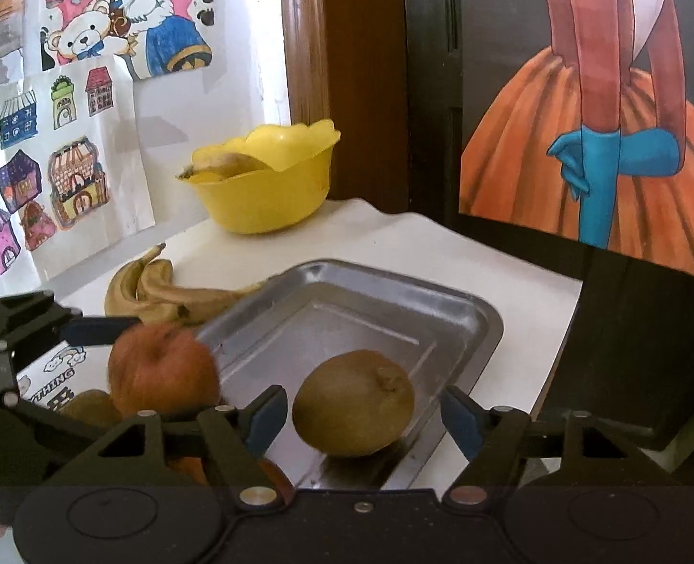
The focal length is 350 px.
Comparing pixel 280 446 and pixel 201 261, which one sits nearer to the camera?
pixel 280 446

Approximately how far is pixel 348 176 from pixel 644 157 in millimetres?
521

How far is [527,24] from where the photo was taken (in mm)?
425

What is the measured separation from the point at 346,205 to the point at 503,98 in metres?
0.344

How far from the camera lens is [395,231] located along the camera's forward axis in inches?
16.46

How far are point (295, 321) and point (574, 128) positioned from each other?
0.554 m

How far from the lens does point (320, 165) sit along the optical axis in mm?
408

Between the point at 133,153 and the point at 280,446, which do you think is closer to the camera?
the point at 280,446

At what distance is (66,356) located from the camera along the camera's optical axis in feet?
0.894

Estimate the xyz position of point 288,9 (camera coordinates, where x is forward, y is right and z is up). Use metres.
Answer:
(0.409, -0.090, 0.403)

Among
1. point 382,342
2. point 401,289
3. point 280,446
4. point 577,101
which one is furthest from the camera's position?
point 577,101

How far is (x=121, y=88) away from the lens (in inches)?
13.82

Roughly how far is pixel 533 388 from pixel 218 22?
0.608 meters

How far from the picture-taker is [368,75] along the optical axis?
20.01 inches

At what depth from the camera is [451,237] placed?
0.405 metres

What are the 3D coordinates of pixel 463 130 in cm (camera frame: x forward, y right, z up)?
(59.3, 21.0, 28.1)

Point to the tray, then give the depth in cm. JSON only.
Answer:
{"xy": [360, 302], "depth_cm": 30.4}

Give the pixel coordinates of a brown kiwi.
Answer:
(353, 403)

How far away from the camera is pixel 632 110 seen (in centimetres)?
40.2
